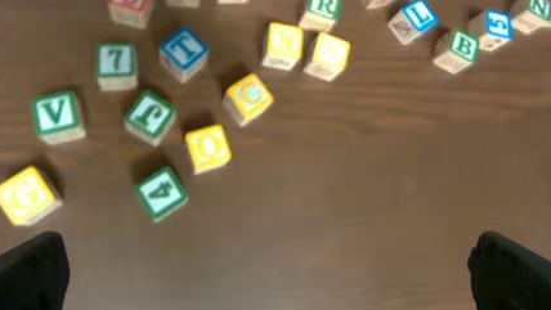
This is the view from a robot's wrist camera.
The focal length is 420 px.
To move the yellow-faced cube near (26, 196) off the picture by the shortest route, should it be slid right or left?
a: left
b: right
a
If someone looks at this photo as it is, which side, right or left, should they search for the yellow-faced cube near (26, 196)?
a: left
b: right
a
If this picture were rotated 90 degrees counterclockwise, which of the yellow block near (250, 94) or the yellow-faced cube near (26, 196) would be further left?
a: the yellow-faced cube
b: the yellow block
b
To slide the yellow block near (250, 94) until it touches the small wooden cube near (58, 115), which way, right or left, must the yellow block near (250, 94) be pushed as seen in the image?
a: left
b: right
a
